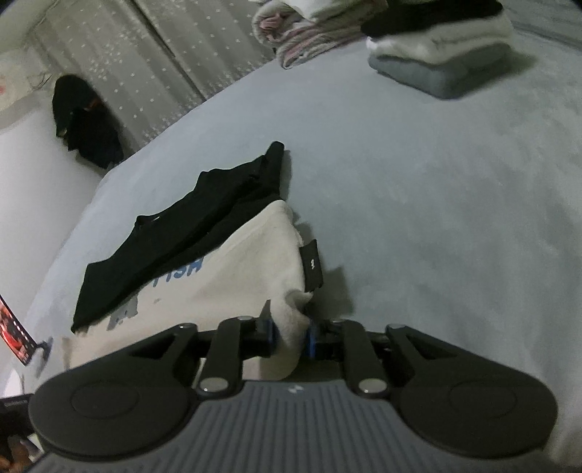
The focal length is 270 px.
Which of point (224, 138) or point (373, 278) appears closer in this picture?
point (373, 278)

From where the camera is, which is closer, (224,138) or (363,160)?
(363,160)

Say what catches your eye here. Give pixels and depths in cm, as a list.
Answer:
- small black label (312, 265): 15.4 cm
- curtain (145, 54): 176.2 cm

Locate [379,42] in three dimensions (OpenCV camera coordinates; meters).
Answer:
(0.121, -0.281, 0.294)

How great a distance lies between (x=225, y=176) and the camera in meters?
0.357

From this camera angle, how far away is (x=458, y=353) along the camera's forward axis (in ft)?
0.206

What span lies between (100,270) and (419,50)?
0.561m

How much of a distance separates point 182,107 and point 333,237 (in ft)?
8.524

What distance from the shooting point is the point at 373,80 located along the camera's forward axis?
14.97 inches

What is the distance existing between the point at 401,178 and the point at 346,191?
0.048 m

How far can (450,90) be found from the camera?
236 millimetres

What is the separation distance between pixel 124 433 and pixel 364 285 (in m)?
0.147

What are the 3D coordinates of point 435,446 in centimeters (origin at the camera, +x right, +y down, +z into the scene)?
(2.6, 3.7, 3.3)

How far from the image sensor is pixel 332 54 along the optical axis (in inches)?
26.43

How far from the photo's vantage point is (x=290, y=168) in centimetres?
30.1

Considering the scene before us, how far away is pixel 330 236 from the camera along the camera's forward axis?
0.201 m

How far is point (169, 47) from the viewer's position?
1775 millimetres

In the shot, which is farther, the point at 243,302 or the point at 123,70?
the point at 123,70
